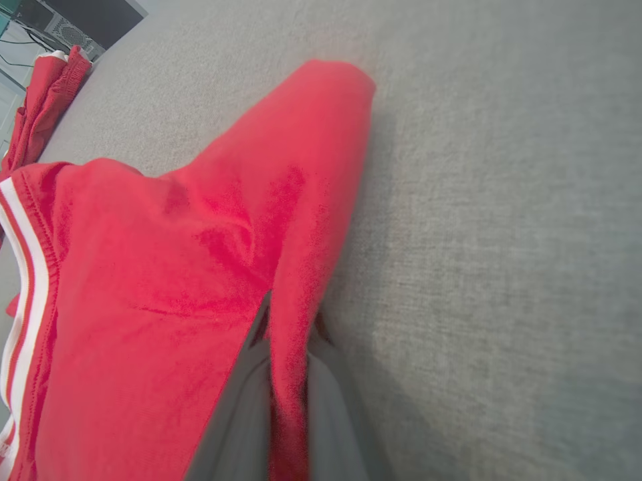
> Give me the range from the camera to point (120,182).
13.5 cm
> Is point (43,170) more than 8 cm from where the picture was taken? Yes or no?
Yes
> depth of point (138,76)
26.1 cm
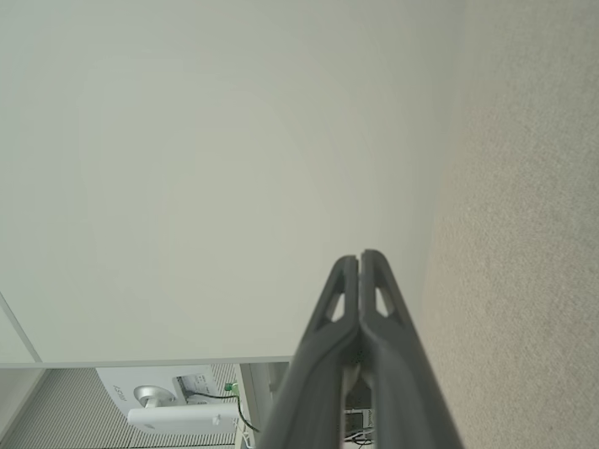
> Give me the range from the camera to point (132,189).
79.9 cm
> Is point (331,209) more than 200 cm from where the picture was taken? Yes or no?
No
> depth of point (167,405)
130.4 cm
